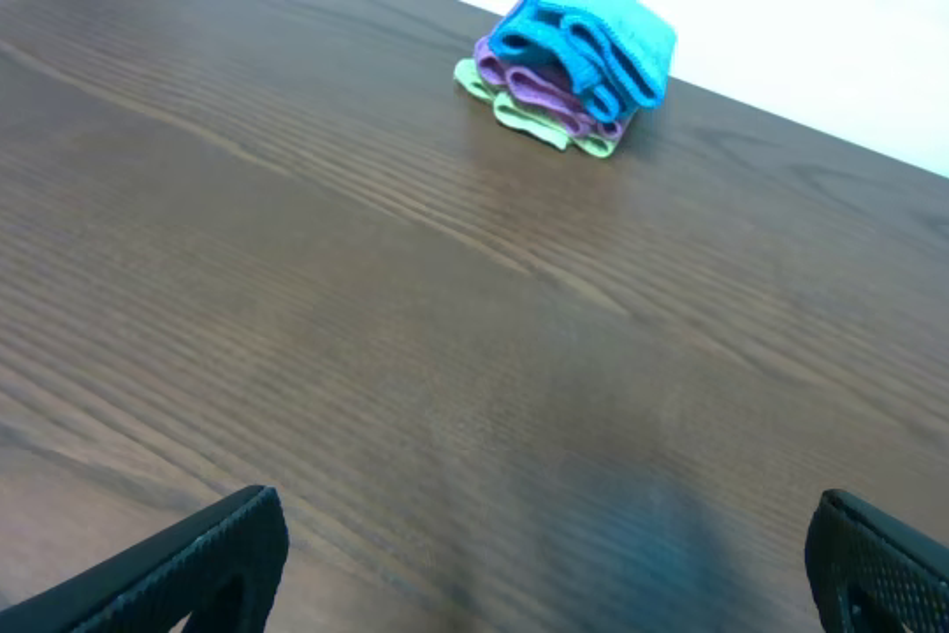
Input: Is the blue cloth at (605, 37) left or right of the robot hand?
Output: The blue cloth at (605, 37)? right.
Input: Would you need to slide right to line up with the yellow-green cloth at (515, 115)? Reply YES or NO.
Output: NO
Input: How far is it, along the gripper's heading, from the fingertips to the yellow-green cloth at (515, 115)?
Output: Close to 376 millimeters.
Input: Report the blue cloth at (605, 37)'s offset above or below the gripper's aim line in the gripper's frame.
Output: It's 72 millimeters up in the gripper's frame.
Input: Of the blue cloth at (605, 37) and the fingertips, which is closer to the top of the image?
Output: The blue cloth at (605, 37) is closer to the top edge than the fingertips.
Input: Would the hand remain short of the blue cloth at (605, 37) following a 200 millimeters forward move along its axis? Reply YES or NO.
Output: YES
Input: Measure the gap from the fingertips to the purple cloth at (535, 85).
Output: It's 365 millimeters.
